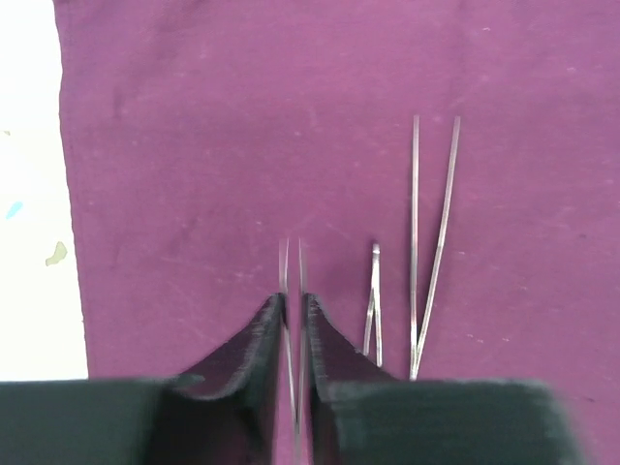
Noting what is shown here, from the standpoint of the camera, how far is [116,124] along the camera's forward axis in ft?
0.61

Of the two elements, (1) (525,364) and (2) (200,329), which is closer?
(1) (525,364)

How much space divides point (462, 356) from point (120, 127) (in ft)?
0.67

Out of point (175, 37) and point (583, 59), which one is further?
point (175, 37)

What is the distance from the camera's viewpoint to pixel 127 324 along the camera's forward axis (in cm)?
20.9

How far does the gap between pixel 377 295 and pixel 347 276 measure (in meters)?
0.02

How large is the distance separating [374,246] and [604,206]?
0.329ft

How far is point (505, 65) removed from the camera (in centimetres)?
15.6

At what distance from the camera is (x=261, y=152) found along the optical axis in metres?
0.18

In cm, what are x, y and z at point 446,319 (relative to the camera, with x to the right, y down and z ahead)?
(6.2, 4.0, 18.1)

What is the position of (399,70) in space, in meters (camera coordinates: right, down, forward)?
(0.036, -0.072, 0.163)

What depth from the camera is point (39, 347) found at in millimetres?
223

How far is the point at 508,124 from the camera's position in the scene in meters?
0.16

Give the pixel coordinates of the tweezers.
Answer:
[283,266]

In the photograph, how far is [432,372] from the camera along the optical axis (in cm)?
18.7

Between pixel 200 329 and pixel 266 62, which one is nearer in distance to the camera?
pixel 266 62

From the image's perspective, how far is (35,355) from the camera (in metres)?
0.22

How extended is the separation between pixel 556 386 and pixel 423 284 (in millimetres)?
81
